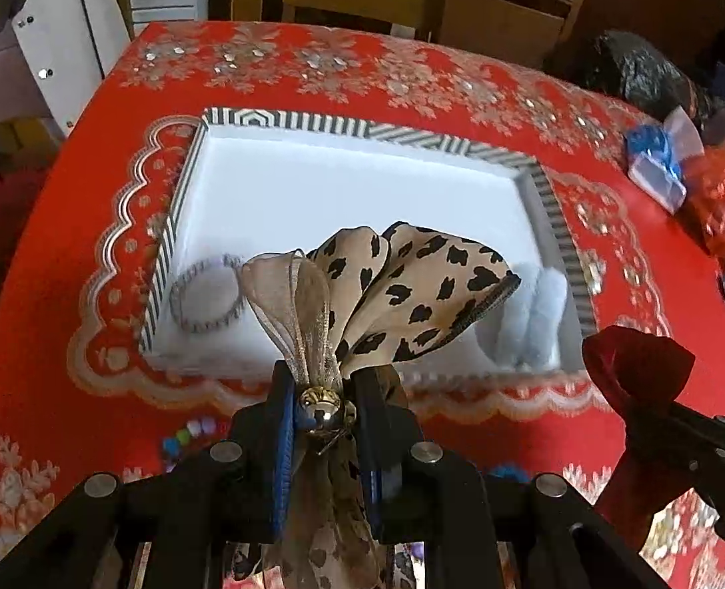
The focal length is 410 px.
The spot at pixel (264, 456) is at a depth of 0.077m.
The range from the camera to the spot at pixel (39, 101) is 0.564m.
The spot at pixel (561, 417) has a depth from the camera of 0.294m.
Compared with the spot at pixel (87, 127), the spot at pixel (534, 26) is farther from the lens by 0.470m.
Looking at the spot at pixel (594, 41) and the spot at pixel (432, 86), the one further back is the spot at pixel (594, 41).
